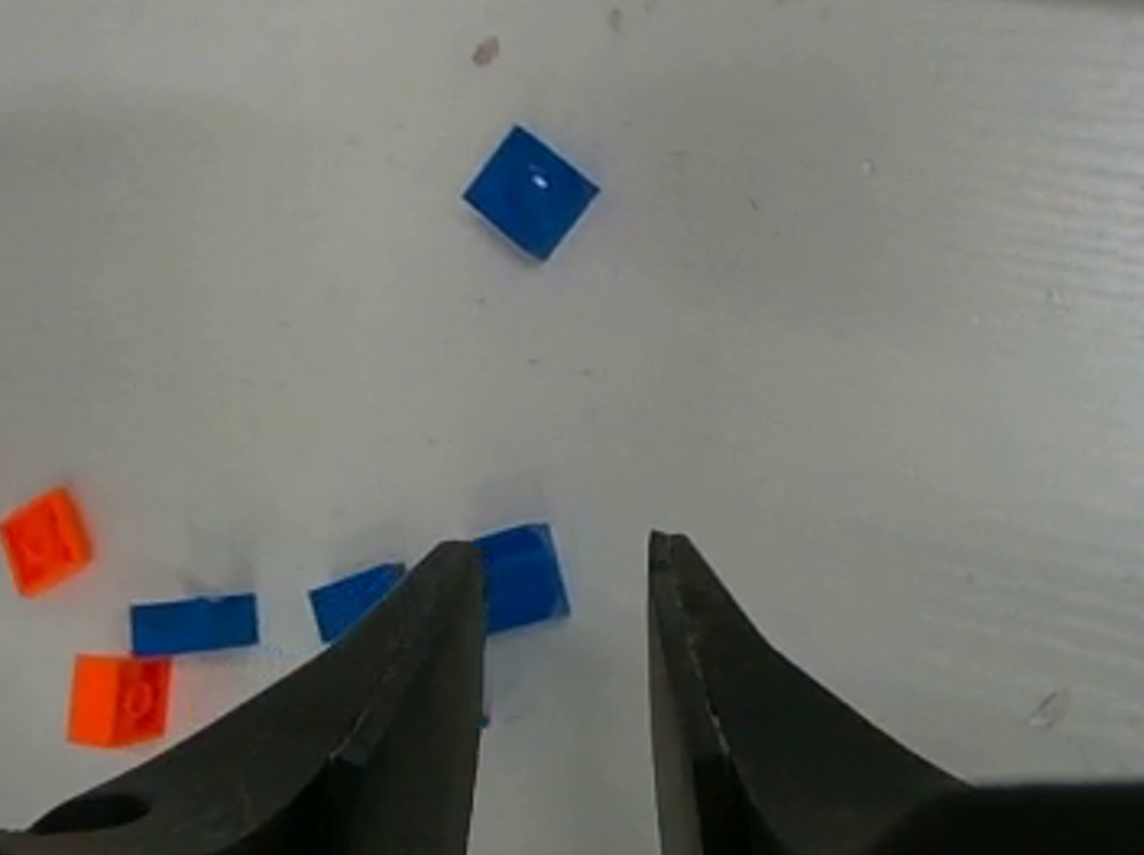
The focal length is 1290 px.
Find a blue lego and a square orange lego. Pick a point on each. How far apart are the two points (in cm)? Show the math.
Blue lego: at (526, 189), depth ≈ 21.6 cm
Square orange lego: at (43, 535), depth ≈ 24.7 cm
Offset across the image ≈ 11.4 cm
Depth offset = 24.7 - 21.6 = 3.1 cm
Total distance = sqrt(offset across the image^2 + depth offset^2) = sqrt(11.4^2 + 3.1^2) = 11.8 cm
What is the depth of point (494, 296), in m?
0.223
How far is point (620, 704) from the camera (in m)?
0.210
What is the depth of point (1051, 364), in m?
0.192
